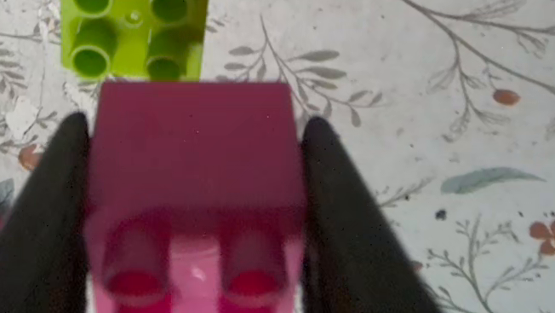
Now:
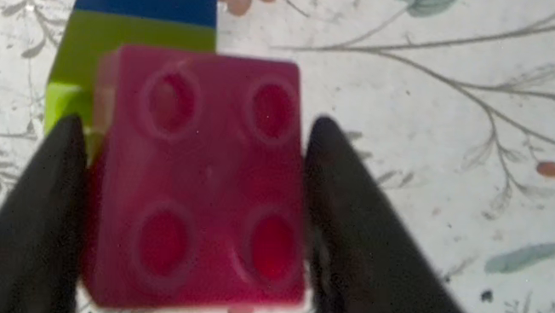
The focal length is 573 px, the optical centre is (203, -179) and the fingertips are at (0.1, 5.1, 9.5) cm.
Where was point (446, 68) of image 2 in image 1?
out of view
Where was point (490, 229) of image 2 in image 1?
[448, 151]
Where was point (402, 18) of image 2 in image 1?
out of view
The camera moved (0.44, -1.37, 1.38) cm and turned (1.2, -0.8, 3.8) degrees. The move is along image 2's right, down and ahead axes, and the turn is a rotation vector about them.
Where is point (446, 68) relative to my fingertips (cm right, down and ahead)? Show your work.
In image 1: out of view, so can't triangulate
Depth ≈ 14.8 cm
Right of the camera ≈ 6.3 cm
Down from the camera ≈ 6.0 cm
Offset = (right, down, depth) - fingertips = (6.3, 6.0, 14.8) - (0.1, 5.1, 9.5) = (6.2, 0.9, 5.3) cm
If I closed now, would that point be between the fingertips? no
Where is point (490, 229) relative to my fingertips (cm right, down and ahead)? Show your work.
In image 1: (448, 151)
Lens distortion: small
With the camera's turn undone = (448, 151) rotated by (-1.2, 0.8, -3.8) degrees = (483, 152)
Disparity in y = 152 - 229 = -77 px
Pixels from centre = 152 - (-179) = 331 px
Depth = (focal length · move down - pixels from centre · move ahead) / disparity = (573 · (-1.37) - 331 · 1.38) / (-77) = (-785.01 - 456.78) / (-77) = -1241.79 / (-77) = 16.1 cm
Right of the camera ≈ 8.1 cm
Down from the camera ≈ 10.7 cm
Offset = (right, down, depth) - fingertips = (8.1, 10.7, 16.1) - (0.1, 5.1, 9.5) = (8.0, 5.6, 6.6) cm
If I closed now, would that point be between the fingertips? no
